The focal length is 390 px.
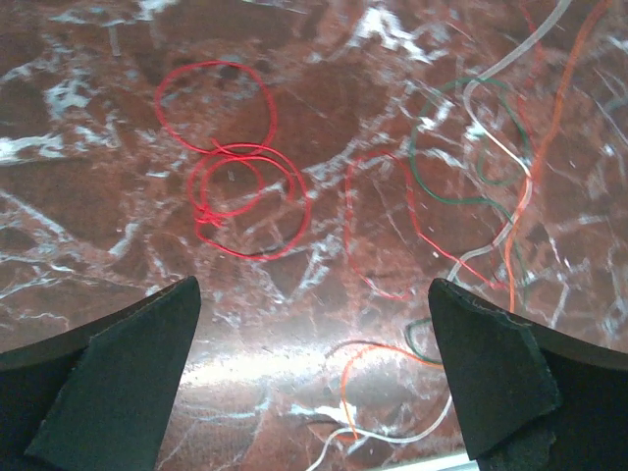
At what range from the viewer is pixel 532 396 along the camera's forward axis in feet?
0.26

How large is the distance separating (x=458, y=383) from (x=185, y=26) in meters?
0.30

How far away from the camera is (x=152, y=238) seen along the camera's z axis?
0.958 ft

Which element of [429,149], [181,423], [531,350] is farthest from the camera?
[429,149]

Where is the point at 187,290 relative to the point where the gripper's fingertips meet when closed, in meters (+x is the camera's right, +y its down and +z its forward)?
(-0.039, 0.002, -0.012)

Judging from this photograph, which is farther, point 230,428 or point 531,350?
point 230,428

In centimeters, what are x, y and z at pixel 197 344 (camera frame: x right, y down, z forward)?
(-9.5, 8.7, 30.8)

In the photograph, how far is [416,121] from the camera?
34.4 cm

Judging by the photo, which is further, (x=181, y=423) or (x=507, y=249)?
(x=507, y=249)

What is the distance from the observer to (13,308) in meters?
0.27

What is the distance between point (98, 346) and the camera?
83 millimetres

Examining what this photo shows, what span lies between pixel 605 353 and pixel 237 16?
0.32 meters

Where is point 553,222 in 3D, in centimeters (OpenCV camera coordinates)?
(24.9, -1.5, 39.7)

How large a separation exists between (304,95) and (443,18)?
150mm

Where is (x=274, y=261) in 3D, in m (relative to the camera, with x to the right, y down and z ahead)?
(-0.034, 0.021, 0.319)

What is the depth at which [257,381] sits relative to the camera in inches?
12.77

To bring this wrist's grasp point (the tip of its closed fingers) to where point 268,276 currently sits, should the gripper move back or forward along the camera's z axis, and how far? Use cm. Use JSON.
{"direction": "forward", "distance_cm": 16.9}

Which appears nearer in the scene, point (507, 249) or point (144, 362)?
point (144, 362)

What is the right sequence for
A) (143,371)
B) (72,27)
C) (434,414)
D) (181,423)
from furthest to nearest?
(434,414) → (181,423) → (72,27) → (143,371)

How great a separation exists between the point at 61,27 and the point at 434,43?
0.29m

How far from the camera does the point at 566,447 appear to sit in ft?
0.23

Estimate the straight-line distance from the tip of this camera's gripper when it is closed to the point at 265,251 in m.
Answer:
0.17

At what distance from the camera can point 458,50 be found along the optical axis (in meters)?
0.35

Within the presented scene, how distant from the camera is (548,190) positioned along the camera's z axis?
39.1cm

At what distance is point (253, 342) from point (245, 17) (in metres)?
0.26

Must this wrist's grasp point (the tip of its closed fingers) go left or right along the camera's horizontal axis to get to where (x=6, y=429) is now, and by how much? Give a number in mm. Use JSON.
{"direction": "left", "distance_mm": 42}

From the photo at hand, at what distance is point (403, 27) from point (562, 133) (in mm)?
201
